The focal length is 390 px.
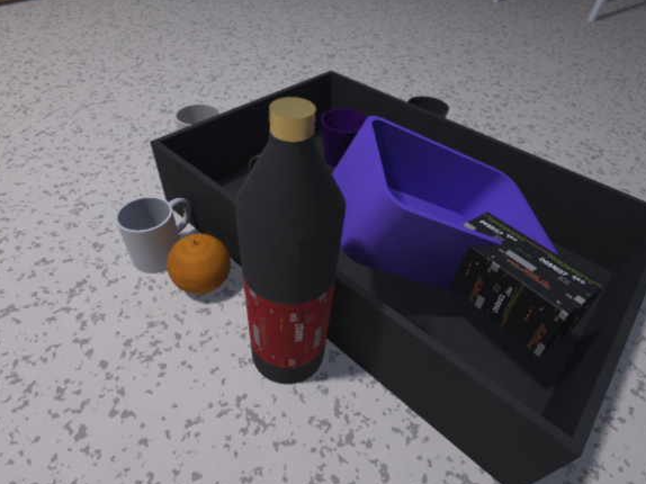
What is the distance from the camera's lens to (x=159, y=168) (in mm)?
585

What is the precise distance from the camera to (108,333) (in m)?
0.469

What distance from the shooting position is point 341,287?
40.6 centimetres

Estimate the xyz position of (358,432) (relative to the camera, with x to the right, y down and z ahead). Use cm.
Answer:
(3.7, 20.2, 41.1)

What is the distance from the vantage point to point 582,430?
0.312m

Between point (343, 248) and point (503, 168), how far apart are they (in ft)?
1.190

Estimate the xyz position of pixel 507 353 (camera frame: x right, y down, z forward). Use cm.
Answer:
(22.8, 13.9, 49.0)

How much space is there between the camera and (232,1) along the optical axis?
4.876ft

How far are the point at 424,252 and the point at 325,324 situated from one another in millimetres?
129

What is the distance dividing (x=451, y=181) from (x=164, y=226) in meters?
0.395

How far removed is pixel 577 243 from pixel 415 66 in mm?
740

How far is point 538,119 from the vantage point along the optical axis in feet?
3.128

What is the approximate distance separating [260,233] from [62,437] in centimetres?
31.7

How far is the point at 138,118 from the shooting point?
83.2 cm

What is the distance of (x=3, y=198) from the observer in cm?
62.5

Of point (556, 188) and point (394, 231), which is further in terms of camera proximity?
point (556, 188)

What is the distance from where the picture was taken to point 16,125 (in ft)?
2.561

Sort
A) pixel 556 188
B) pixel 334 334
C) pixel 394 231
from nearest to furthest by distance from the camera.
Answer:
pixel 394 231
pixel 334 334
pixel 556 188

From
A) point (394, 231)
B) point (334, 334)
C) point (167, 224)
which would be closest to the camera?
point (394, 231)

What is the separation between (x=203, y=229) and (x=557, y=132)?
2.709 ft

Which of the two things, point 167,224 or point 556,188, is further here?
point 556,188

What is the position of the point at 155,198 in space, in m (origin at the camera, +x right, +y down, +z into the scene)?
(-0.231, -0.059, 0.530)

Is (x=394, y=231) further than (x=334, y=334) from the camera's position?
No
